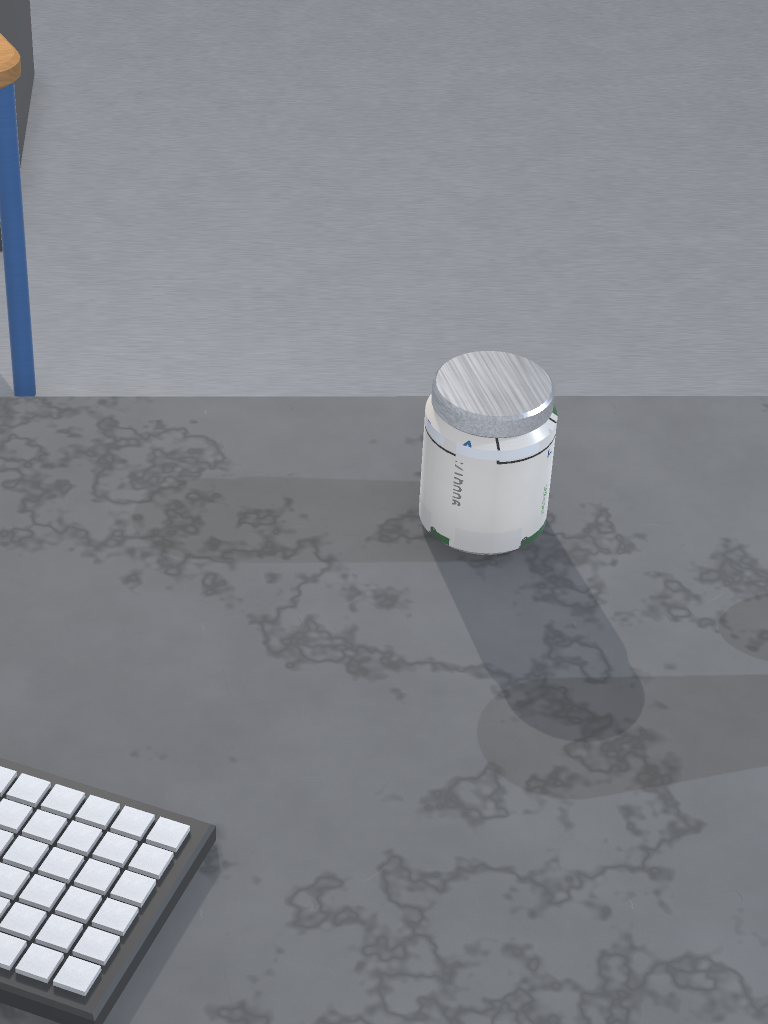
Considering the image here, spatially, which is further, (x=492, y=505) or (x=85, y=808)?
(x=492, y=505)

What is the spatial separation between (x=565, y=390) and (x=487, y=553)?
154.2cm

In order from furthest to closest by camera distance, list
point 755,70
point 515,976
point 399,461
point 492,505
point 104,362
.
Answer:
point 755,70 → point 104,362 → point 399,461 → point 492,505 → point 515,976

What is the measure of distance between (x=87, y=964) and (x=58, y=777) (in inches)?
4.91

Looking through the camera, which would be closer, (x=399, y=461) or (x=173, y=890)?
(x=173, y=890)

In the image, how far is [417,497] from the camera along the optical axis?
128.1 cm

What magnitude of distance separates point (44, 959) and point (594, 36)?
2.867 metres

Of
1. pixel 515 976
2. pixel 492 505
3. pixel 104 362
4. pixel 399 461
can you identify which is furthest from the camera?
pixel 104 362

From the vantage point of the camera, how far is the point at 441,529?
1233mm

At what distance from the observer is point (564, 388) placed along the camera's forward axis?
2.757 meters

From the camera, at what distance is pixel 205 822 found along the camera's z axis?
3.423 ft

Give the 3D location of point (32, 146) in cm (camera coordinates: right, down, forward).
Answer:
(-53.1, -55.2, 321.4)

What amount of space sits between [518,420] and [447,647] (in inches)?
5.19

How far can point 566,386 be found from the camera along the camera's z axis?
9.057 feet

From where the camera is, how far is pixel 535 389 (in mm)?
1200

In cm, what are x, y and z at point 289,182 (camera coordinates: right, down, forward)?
(-14.0, -48.9, 315.9)

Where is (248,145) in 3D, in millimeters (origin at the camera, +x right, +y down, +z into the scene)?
(-207, -559, 3245)

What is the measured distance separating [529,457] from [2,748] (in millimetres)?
333

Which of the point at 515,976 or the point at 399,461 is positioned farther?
the point at 399,461

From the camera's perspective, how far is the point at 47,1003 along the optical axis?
95.2cm

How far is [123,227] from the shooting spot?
3035mm

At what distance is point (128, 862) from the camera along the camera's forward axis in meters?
1.019

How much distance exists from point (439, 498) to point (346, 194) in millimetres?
1972
